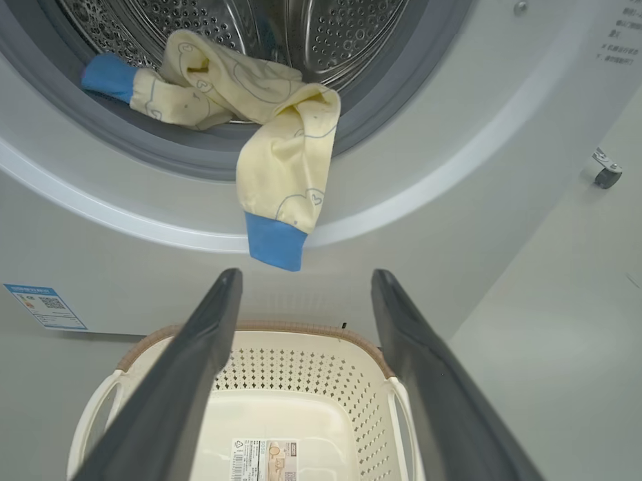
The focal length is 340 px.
(1) farther from camera: the point at (x=30, y=306) or the point at (x=69, y=85)?
Solution: the point at (x=30, y=306)
(2) Camera-to-point at (x=416, y=169) range?
Solution: 11.3 inches
(3) For this photo, is the point at (x=580, y=375) or the point at (x=49, y=468) closer to the camera?
Solution: the point at (x=49, y=468)
(4) Quick one: depth of the point at (x=301, y=452)?
Solution: 16.2 inches
(5) Checking: how far is the point at (x=312, y=237) from my camera right now?
Solution: 13.1 inches
(6) So how far is the point at (x=312, y=237) from the point at (x=580, y=375)?
Solution: 19.6 inches
